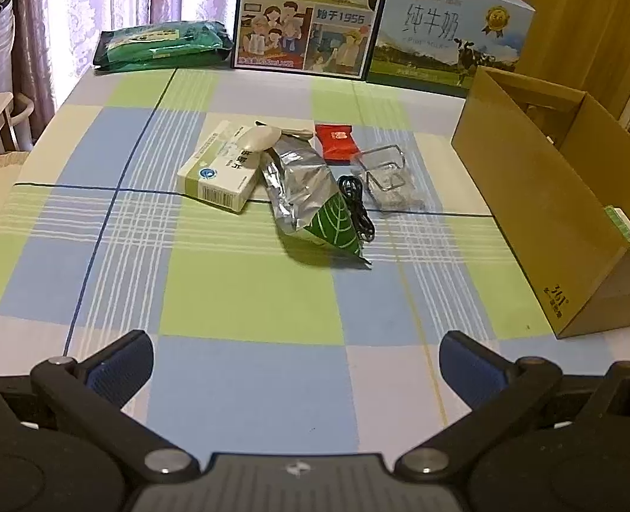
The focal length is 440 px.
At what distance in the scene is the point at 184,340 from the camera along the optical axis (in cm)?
32.7

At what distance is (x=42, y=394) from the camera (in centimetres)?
7.9

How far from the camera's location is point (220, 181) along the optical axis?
426mm

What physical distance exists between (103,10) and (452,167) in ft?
4.69

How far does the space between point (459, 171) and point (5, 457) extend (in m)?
0.58

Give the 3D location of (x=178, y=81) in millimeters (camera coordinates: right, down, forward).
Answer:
(-203, -260, 602)

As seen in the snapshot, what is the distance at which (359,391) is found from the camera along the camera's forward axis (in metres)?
0.32

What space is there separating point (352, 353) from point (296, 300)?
0.07 m

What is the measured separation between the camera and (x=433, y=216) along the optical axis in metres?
0.49

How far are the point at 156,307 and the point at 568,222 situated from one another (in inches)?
14.89

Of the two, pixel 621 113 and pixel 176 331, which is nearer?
pixel 176 331

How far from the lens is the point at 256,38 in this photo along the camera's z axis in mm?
620

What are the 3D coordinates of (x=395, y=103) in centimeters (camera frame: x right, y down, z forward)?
(12.9, -24.0, 66.4)

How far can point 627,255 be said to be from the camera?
11.92 inches

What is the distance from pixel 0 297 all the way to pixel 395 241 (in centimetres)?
38.2

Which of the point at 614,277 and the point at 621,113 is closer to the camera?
the point at 614,277

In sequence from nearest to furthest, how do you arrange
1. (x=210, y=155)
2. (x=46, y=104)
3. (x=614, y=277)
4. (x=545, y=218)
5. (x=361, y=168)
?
(x=614, y=277) → (x=545, y=218) → (x=210, y=155) → (x=361, y=168) → (x=46, y=104)

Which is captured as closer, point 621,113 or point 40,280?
point 40,280

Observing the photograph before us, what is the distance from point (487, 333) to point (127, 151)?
43.2cm

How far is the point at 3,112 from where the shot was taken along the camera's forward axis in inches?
43.52

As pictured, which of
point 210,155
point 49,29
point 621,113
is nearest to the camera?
point 210,155

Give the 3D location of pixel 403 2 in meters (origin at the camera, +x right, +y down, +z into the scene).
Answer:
(0.141, -0.390, 0.595)

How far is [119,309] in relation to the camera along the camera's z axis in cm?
33.3
